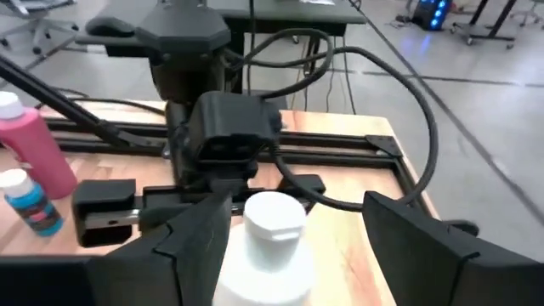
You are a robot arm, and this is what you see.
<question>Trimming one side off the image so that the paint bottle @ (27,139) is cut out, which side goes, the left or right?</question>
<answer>Left.</answer>
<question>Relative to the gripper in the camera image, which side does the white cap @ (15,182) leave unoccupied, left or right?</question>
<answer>Right.</answer>
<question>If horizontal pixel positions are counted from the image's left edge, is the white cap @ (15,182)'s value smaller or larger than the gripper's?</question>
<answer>Smaller.</answer>
